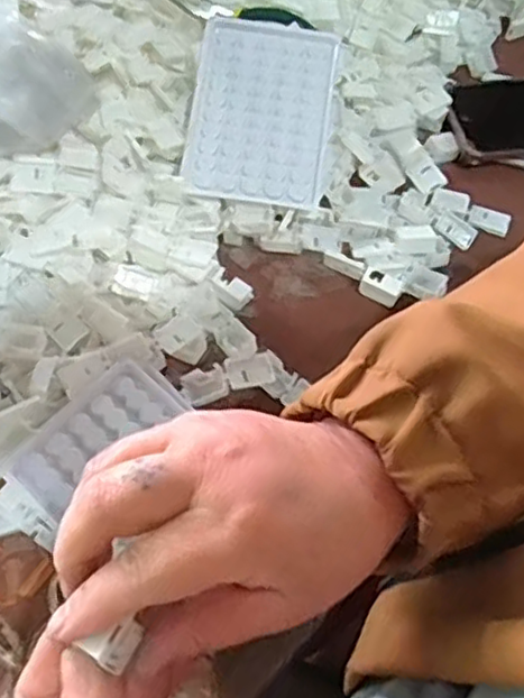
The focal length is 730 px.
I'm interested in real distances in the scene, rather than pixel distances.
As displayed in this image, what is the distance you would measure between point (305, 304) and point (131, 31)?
22.8 centimetres

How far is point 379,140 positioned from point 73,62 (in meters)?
0.226

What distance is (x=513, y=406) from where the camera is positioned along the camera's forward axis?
29.1 centimetres

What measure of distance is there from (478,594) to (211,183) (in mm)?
301

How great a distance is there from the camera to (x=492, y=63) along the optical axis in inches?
23.46

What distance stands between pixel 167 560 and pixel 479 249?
35.1 cm

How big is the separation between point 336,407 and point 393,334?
0.046 m

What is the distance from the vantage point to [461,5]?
0.616 meters

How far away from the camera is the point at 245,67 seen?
496mm

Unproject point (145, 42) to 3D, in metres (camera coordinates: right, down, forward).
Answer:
(-0.082, -0.216, 0.494)

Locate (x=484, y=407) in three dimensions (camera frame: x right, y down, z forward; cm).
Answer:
(8.5, 2.2, 28.8)

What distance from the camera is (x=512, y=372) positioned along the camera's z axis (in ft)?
0.984

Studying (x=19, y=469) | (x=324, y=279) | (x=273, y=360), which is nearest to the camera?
(x=19, y=469)

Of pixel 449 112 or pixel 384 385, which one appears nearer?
pixel 384 385

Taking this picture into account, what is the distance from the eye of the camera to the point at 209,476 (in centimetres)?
24.7

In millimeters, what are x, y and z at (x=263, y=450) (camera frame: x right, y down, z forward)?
(0, 35, 260)

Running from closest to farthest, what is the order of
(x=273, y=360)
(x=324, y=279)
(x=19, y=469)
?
(x=19, y=469) < (x=273, y=360) < (x=324, y=279)

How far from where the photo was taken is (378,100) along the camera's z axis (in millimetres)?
545

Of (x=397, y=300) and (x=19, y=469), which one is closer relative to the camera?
(x=19, y=469)

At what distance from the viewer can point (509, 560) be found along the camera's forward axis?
29.4 centimetres

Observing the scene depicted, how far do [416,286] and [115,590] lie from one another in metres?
0.303

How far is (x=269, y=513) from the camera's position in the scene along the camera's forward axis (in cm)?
24.2

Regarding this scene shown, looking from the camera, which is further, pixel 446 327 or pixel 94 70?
pixel 94 70
